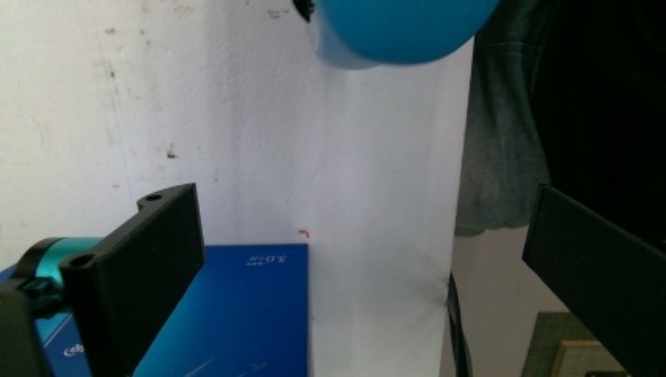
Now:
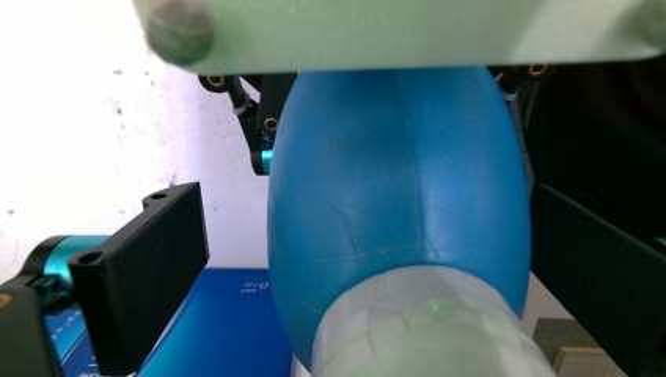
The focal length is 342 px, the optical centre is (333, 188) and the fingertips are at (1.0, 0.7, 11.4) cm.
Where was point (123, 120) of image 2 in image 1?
[116, 84]
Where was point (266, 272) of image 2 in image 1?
[271, 247]
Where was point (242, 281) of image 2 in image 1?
[247, 256]
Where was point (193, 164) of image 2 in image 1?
[193, 131]
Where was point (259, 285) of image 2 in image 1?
[266, 258]
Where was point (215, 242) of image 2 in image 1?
[215, 218]
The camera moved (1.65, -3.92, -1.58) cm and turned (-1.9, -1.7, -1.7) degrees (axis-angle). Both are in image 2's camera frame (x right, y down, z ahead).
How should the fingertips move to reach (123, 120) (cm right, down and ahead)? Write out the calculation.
In image 1: (116, 84)
Lens distortion: small
Without the rotation = (116, 84) rotated by (1.9, 1.7, 1.7) degrees = (131, 67)
Parallax in y = 67 - 120 = -53 px
Pixels from centre = 67 - 188 = -121 px
Depth = (focal length * move down - pixels from centre * move ahead) / parallax = (342 * (-3.92) - (-121) * (-1.58)) / (-53) = (-1340.64 - 191.18) / (-53) = -1531.82 / (-53) = 28.9 cm
Right of the camera ~ -17.9 cm
Down from the camera ~ -5.8 cm
From the fingertips = (right, down, depth) - fingertips = (-17.9, -5.8, 28.9) - (1.0, 0.7, 11.4) = (-18.9, -6.5, 17.5) cm
Would the fingertips close on that exact spot? no
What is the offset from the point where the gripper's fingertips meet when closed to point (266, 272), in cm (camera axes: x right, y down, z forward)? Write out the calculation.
In image 1: (271, 247)
Lens distortion: small
Without the rotation = (271, 247) rotated by (1.9, 1.7, 1.7) degrees = (280, 233)
Parallax in y = 233 - 272 = -39 px
Pixels from centre = 233 - 188 = 45 px
Depth = (focal length * move down - pixels from centre * move ahead) / parallax = (342 * (-3.92) - 45 * (-1.58)) / (-39) = (-1340.64 - (-71.1)) / (-39) = -1269.54 / (-39) = 32.6 cm
Right of the camera = (x - centre x) * depth / focal length = (266 - 333) * 32.6 / 342 = -6.4 cm
Down from the camera = (y - centre y) * depth / focal length = (272 - 188) * 32.6 / 342 = 8.0 cm
From the fingertips = (right, down, depth) - fingertips = (-6.4, 8.0, 32.6) - (1.0, 0.7, 11.4) = (-7.4, 7.3, 21.2) cm
Would the fingertips close on that exact spot? no
